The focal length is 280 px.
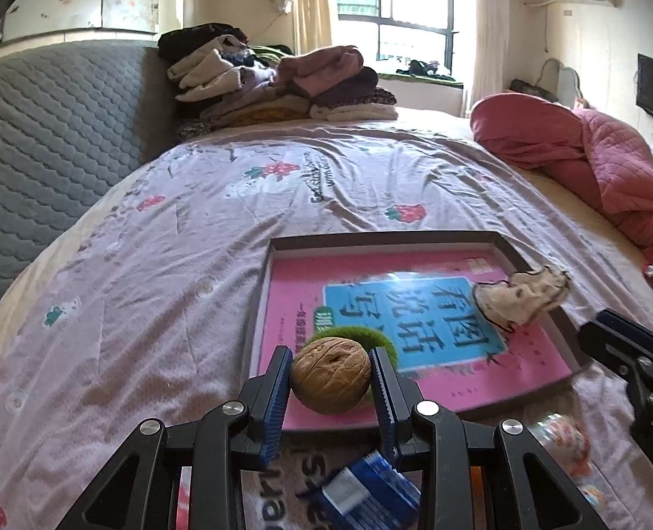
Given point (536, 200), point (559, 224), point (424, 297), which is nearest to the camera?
point (424, 297)

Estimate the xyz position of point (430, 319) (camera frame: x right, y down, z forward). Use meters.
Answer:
(0.101, 0.052, 0.258)

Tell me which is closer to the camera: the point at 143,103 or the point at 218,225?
the point at 218,225

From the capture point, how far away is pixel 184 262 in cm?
33.7

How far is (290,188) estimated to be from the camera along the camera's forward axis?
1.619 feet

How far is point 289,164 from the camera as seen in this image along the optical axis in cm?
58.6

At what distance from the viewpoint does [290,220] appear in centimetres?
41.1

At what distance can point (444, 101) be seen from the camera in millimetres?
2412

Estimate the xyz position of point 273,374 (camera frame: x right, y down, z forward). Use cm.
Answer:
(-1.9, 3.9, 9.6)

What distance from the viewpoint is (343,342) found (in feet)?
0.370

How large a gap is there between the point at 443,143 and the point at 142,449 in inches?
34.37

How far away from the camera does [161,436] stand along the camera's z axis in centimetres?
5.9

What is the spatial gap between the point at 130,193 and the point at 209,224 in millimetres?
330

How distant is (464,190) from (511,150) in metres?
0.382

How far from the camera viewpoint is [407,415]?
0.074 meters

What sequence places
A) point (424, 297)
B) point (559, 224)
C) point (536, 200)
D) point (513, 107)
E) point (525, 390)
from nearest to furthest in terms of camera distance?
point (525, 390) < point (424, 297) < point (559, 224) < point (536, 200) < point (513, 107)

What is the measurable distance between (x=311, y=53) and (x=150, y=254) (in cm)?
107.6

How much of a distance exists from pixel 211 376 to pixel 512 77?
3.569 m

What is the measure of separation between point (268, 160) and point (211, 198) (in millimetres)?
194

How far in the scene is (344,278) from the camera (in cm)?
31.2

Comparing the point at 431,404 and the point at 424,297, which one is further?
the point at 424,297

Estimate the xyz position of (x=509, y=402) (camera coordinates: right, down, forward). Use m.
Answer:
(0.132, 0.098, 0.156)
